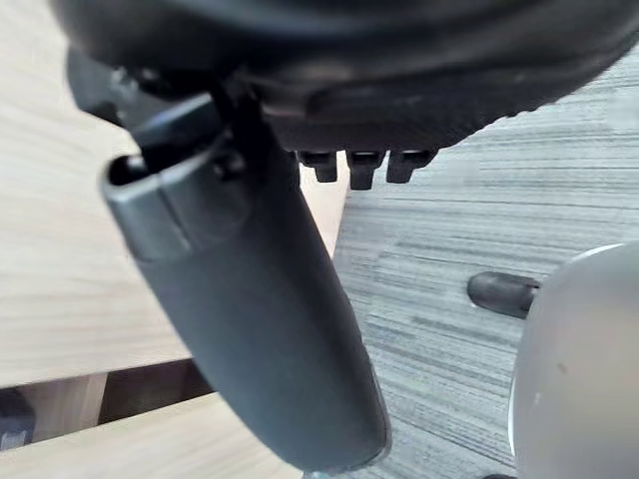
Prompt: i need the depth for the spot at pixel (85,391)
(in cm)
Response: The depth is 33.0 cm.

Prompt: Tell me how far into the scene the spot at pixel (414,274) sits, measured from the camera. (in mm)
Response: Depth: 629 mm.

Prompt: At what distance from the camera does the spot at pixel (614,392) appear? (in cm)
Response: 14.2 cm from the camera.

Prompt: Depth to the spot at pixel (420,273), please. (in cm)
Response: That's 62.2 cm.

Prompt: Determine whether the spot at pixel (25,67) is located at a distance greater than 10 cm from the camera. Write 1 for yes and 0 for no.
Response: 1

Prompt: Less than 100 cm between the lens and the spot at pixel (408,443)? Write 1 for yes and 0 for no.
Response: 1

